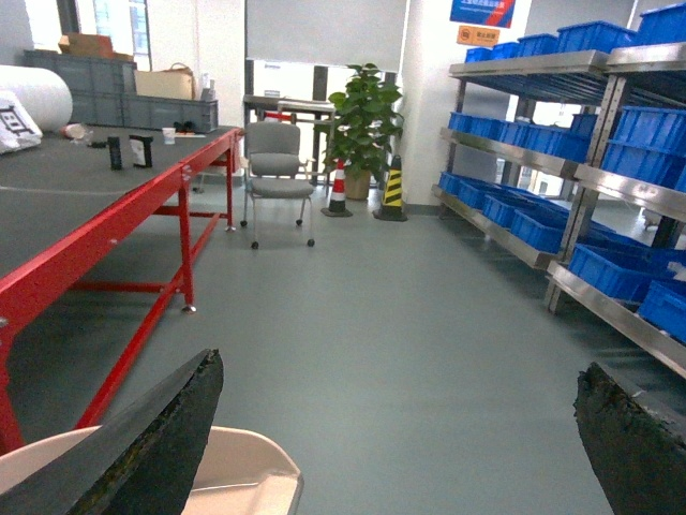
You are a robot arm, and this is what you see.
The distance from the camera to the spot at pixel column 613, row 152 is 212.7 cm.
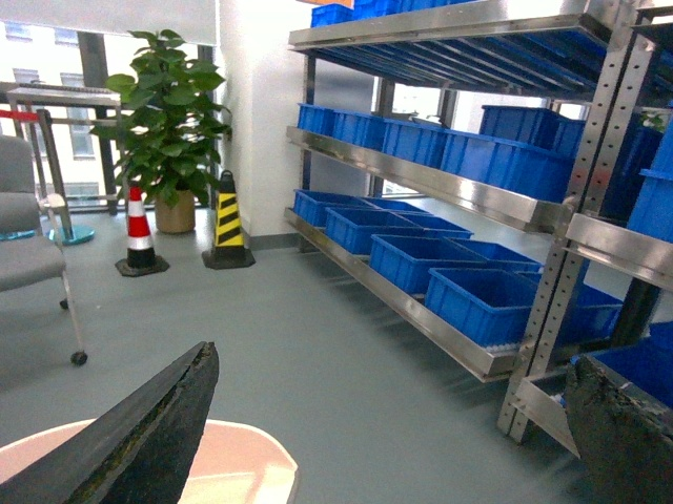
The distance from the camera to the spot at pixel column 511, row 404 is 157.7 cm.
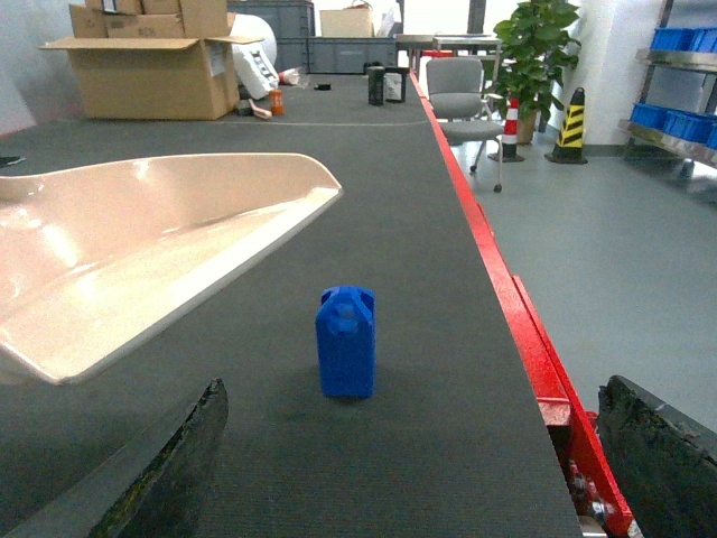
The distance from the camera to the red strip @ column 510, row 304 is 54.5 cm.
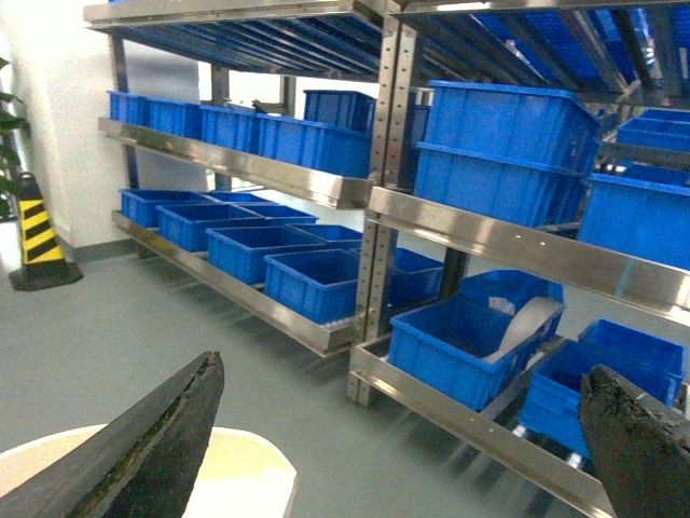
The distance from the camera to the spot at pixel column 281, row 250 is 199.0 cm.
